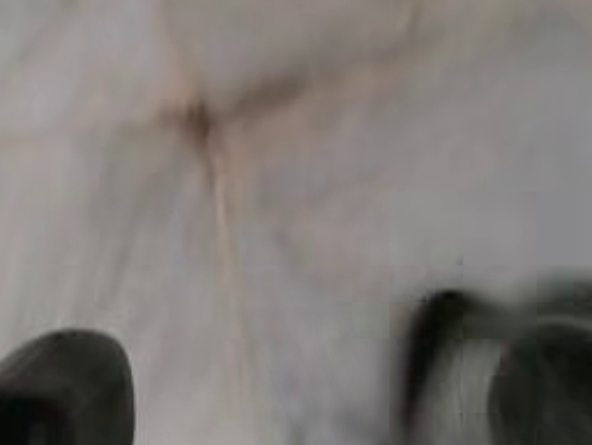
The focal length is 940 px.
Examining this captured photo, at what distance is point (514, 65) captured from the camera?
0.66 metres

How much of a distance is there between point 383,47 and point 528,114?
10.9 cm

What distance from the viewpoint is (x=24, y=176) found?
66.1cm

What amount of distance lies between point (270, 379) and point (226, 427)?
0.05m

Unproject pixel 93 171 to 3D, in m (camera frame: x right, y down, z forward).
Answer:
(-0.144, -0.035, 0.660)

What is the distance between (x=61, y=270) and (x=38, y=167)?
0.247ft

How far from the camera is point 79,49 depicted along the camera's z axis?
663mm

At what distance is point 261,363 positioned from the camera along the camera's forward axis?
65.1 cm

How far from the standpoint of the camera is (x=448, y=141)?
655 millimetres

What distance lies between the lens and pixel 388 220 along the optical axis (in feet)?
2.14

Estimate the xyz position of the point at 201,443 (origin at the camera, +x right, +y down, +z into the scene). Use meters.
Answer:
(-0.067, 0.157, 0.650)

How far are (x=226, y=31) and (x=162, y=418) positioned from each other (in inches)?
10.82

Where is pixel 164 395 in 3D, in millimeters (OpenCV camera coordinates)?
(-93, 122, 652)

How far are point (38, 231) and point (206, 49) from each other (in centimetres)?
17.5

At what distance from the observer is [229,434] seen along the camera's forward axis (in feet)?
2.13

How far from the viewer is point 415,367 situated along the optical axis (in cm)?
64.3

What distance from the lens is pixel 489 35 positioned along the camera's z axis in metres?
0.66

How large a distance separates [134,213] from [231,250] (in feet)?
0.24
